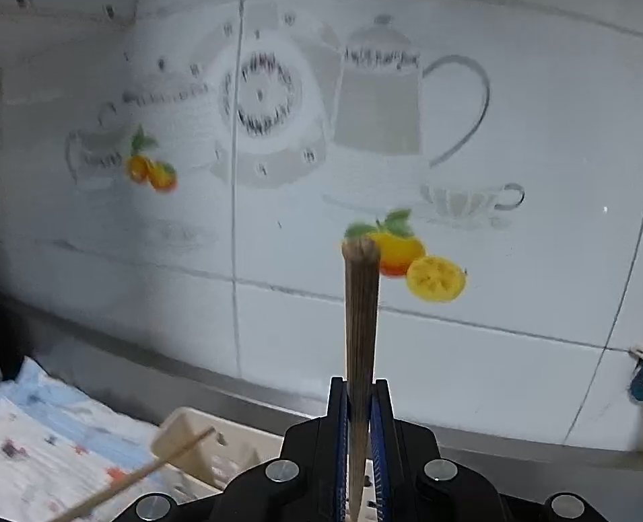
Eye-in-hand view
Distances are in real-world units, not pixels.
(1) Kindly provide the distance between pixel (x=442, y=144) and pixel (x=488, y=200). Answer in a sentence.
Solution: That's roughly 2.1 in.
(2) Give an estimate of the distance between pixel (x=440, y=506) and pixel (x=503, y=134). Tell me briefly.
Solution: Estimated: 10.3 in.
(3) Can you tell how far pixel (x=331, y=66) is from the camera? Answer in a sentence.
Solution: It's about 11.3 in away.
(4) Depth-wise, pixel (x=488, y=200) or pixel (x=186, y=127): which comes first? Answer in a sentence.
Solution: Pixel (x=488, y=200) is the nearer one.
